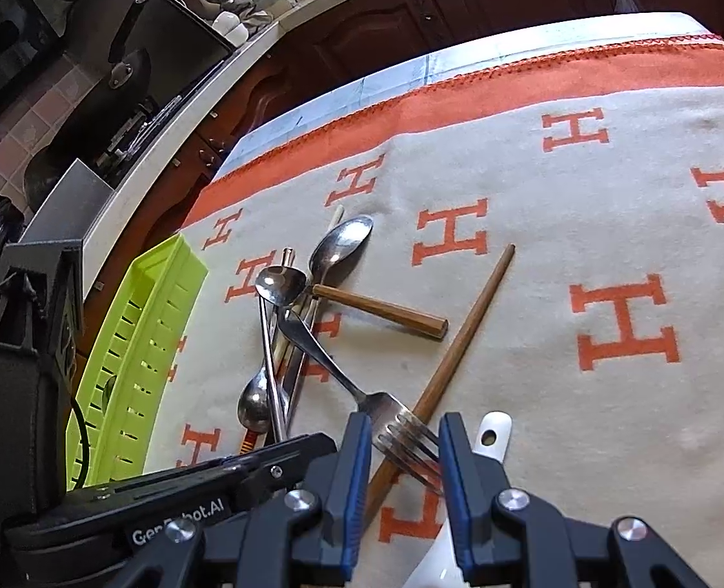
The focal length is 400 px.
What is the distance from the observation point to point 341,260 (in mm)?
254

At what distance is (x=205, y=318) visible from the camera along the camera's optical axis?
1.071ft

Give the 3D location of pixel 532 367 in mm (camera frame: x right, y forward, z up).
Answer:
(73, 157, -31)

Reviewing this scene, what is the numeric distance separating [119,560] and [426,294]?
0.185 metres

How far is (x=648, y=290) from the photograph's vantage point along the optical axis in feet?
0.470

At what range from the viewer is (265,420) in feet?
0.711

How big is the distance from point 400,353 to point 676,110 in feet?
0.819

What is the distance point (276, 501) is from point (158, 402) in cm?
27.6

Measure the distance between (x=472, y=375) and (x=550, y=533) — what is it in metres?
0.112

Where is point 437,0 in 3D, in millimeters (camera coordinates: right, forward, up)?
(137, 655, 625)

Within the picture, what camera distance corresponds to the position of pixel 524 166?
22.5 cm

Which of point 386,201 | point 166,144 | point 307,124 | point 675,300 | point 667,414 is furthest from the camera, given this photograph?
point 166,144

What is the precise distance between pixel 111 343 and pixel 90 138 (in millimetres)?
556

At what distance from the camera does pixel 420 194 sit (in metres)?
0.261

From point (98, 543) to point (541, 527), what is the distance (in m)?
0.105

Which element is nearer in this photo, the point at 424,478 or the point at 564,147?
the point at 424,478

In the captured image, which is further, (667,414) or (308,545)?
(667,414)

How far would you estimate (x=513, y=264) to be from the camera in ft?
0.628

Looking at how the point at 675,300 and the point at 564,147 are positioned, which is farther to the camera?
the point at 564,147

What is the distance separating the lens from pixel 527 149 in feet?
0.764

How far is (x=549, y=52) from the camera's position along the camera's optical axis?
29.7 centimetres

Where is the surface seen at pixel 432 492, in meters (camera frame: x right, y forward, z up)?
(0.028, 0.149, -0.083)

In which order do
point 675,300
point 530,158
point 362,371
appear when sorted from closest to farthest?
1. point 675,300
2. point 362,371
3. point 530,158
